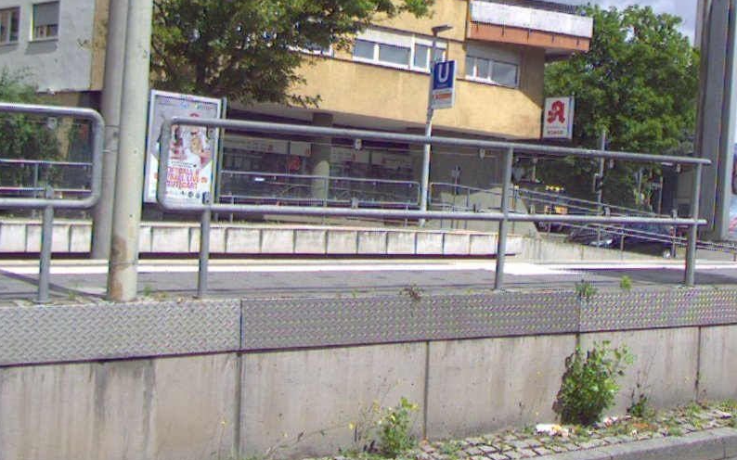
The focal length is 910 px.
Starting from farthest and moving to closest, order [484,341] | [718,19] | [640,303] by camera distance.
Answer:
[718,19] → [640,303] → [484,341]

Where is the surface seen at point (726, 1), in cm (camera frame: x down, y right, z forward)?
(-162, 263, 679)

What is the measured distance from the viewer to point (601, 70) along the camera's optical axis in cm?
4318

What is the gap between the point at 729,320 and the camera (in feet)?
22.5

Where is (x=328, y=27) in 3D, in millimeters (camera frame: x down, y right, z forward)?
(-5457, -1151, 25407)

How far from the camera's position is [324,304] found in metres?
4.95

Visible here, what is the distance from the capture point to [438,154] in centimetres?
3417

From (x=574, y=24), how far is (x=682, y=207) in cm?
2857

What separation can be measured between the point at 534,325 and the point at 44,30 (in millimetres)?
28828

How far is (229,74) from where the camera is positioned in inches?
1005

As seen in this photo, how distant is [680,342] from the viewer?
21.7 ft

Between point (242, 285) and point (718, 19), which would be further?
point (718, 19)

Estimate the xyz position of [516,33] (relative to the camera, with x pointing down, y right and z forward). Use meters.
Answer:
(-6.89, 5.37, 33.31)

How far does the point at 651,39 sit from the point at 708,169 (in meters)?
39.3

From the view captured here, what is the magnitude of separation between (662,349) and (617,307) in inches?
21.7

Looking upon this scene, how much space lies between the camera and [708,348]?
22.2 feet

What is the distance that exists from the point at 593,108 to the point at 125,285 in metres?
38.4

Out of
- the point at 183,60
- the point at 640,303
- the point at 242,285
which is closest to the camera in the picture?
the point at 242,285

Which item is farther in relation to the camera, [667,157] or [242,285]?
[667,157]

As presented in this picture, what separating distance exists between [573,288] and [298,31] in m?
21.9

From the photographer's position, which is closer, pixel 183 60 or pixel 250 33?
pixel 250 33

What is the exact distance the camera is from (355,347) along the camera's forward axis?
16.7 feet

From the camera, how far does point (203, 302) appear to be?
180 inches
